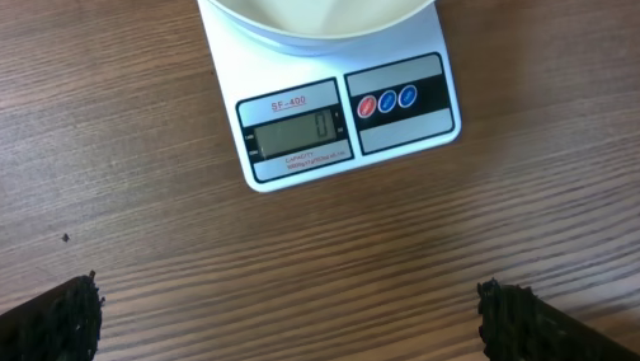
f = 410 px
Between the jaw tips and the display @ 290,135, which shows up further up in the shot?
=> the display @ 290,135
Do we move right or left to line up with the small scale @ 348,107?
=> right
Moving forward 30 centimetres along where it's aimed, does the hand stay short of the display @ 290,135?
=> no
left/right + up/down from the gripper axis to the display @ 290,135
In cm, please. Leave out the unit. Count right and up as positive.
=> (-0.7, -3.4)
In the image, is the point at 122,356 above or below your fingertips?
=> below
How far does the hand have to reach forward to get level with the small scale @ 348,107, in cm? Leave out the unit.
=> 18.8
